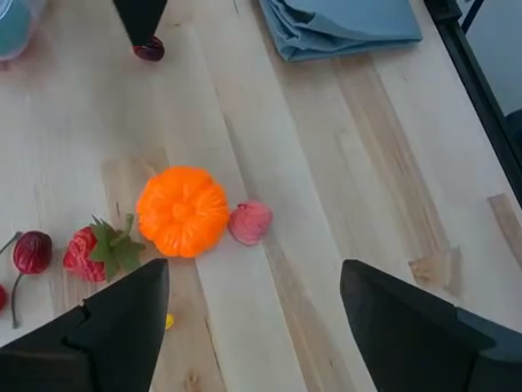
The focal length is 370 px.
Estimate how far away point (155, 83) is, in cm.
25.6
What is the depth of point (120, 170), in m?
0.239
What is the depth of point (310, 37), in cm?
25.1
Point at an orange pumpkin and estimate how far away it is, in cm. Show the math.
Position in the image: (183, 211)
Edge pixels: (150, 178), (215, 243)
Apparent size = √((215 - 150)² + (243 - 178)²) = 92 px
Physical size ≈ 5.1 cm
Depth = focal length · physical size / apparent size = 370 · 5.1 / 92 = 20.5 cm
